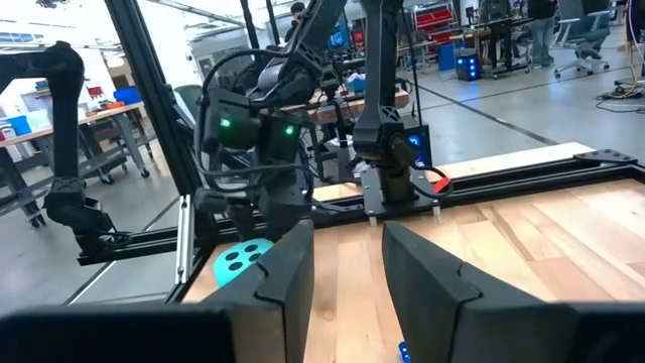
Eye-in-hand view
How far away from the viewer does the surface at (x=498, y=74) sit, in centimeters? 534.0 cm
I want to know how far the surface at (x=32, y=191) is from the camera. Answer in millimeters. 3490 mm
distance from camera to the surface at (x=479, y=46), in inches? 203.1 in
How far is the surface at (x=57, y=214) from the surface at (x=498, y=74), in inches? 239.9 in
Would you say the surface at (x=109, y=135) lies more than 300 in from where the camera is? no
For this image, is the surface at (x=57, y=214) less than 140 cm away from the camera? yes
